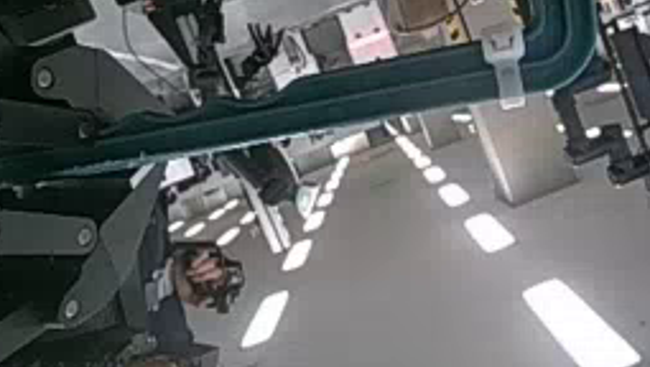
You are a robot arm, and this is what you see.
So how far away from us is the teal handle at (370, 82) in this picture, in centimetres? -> 18.0 centimetres
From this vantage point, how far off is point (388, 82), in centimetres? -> 18.0 centimetres
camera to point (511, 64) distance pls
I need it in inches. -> 6.9 inches
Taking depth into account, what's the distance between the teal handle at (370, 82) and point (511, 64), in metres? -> 0.047 metres
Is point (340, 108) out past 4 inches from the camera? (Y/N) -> Y
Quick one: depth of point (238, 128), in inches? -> 7.1 inches
